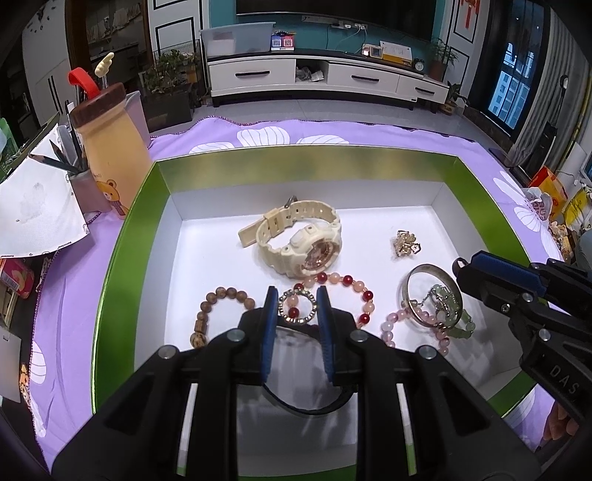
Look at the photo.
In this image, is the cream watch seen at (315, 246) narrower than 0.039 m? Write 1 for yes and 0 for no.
0
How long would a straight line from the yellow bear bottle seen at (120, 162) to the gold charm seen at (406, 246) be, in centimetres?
27.2
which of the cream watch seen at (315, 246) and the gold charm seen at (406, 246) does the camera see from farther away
gold charm
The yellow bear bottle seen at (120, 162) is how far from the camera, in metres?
0.160
